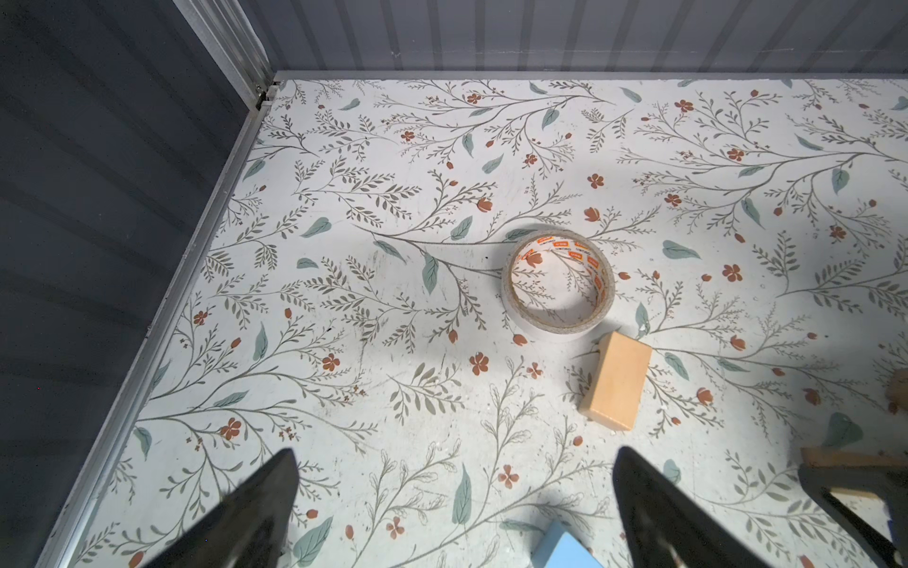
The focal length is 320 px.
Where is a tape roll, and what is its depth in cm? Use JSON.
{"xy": [556, 275], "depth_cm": 29.3}
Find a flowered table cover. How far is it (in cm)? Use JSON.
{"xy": [348, 350], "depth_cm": 28.0}
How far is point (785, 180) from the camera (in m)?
0.314
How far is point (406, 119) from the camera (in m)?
0.382
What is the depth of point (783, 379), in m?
0.247
